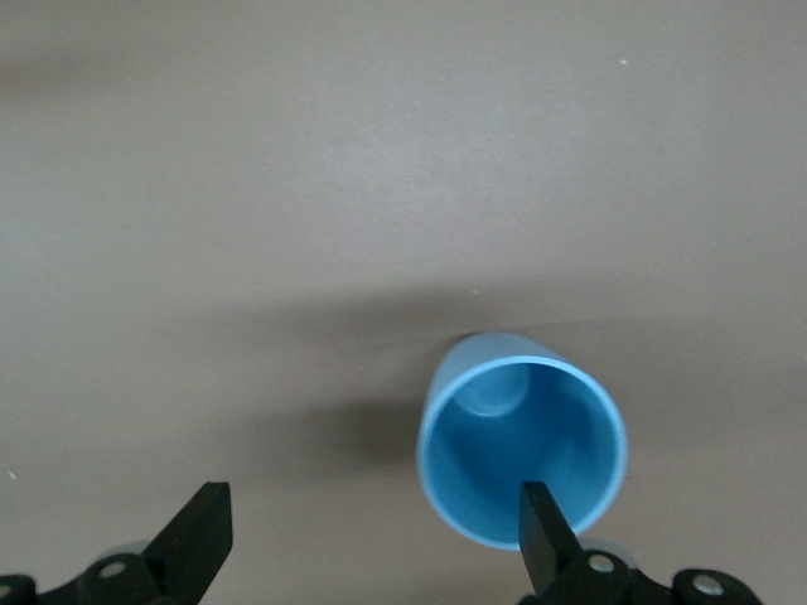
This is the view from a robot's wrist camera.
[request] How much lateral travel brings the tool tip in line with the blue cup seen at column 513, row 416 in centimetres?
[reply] 7.2 cm right.
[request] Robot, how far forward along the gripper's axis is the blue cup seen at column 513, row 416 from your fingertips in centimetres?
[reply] About 11.9 cm.
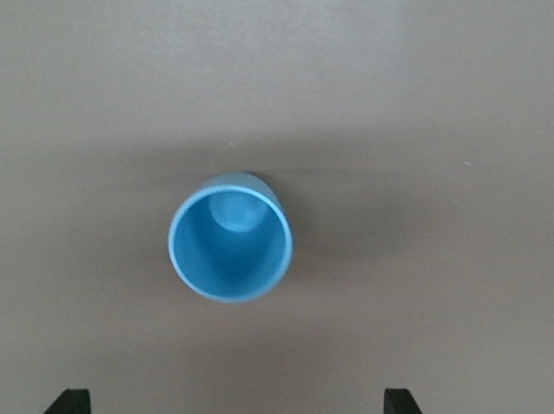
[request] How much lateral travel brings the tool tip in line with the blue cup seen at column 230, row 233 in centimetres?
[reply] 2.3 cm left.
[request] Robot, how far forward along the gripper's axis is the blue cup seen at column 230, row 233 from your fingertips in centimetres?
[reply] About 25.9 cm.
